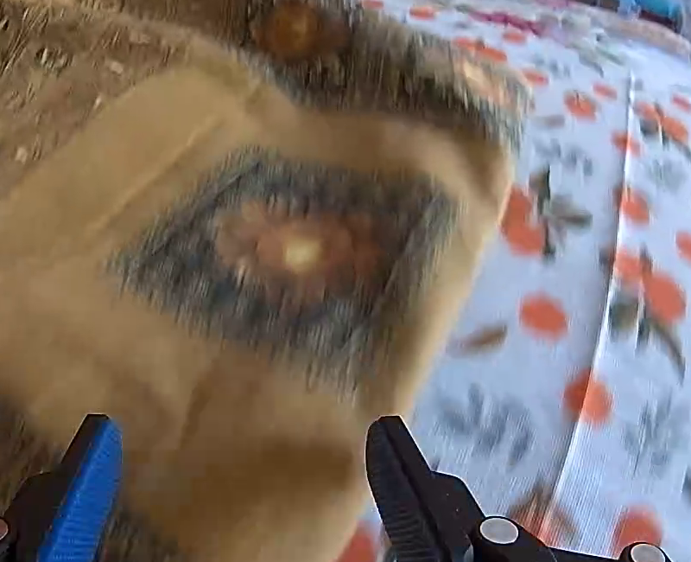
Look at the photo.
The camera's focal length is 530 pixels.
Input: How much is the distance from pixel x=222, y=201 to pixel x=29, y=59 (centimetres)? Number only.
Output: 17.5
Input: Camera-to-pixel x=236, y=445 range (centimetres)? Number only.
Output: 14.2
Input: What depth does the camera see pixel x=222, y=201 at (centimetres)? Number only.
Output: 21.4
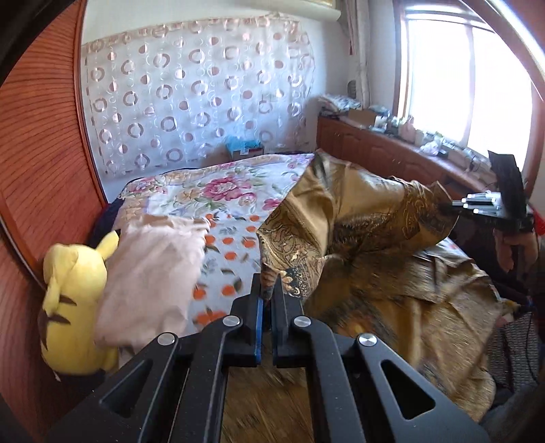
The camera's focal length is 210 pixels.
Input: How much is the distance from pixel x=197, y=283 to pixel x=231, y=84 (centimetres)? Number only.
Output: 187.2
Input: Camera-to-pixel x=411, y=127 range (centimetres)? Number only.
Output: 128.1
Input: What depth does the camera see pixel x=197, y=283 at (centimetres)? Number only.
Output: 28.0
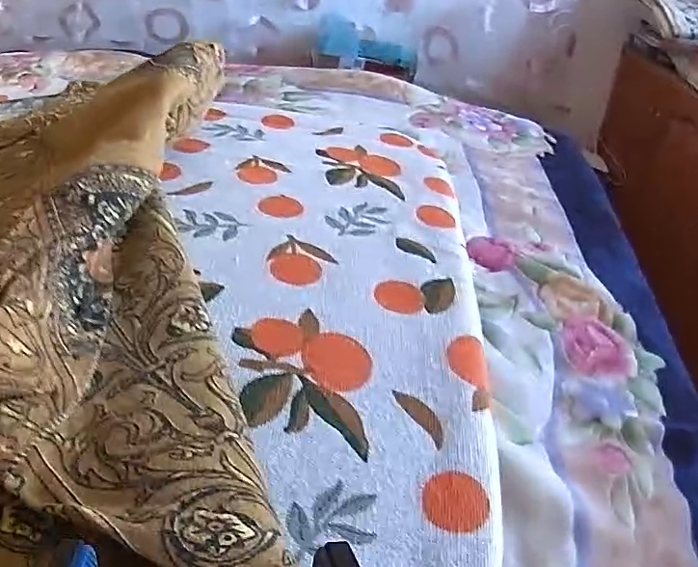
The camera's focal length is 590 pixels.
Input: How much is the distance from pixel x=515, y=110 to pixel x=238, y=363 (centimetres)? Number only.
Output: 194.4
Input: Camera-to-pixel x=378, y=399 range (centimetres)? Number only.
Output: 21.9
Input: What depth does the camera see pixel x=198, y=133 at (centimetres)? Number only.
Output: 37.8
